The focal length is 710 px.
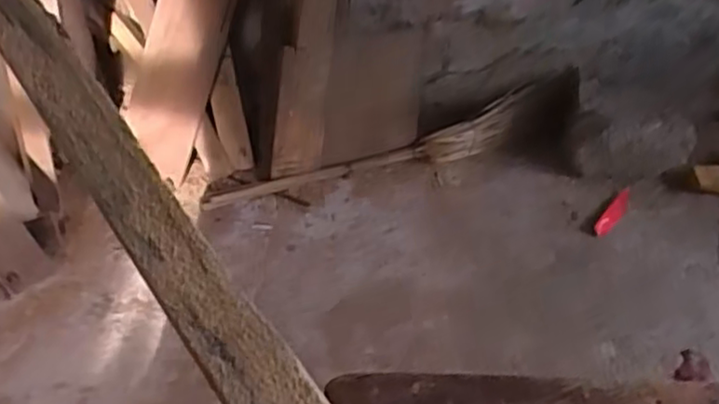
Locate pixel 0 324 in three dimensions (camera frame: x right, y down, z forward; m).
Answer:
(-0.744, 0.254, 1.464)

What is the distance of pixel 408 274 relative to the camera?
156.6cm

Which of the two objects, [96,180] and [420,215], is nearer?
[96,180]

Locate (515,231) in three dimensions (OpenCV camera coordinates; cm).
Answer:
(37.4, 7.0, 169.4)

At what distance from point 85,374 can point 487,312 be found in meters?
0.844

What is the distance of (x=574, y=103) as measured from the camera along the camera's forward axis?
180.3 centimetres

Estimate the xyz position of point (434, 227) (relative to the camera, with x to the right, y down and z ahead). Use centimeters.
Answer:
(17.6, 6.0, 166.1)

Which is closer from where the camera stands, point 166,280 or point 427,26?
point 166,280

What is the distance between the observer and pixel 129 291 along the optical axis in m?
1.487

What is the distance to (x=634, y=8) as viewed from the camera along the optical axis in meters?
1.773

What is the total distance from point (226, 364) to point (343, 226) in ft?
4.171

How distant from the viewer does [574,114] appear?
5.907 ft

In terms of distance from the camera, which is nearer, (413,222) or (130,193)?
(130,193)

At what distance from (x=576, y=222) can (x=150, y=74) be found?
3.520 ft

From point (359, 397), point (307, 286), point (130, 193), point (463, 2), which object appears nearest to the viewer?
point (359, 397)

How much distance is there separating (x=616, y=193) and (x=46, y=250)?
1.352 metres

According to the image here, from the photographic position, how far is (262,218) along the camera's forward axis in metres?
1.639

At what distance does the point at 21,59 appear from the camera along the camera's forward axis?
56.8 centimetres

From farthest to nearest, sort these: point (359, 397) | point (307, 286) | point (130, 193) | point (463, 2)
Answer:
point (463, 2) > point (307, 286) > point (130, 193) > point (359, 397)

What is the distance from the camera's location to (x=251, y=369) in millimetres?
387

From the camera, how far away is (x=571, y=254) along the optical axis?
1670 millimetres

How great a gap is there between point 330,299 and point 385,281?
0.422 feet

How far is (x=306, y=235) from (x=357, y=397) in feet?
3.973
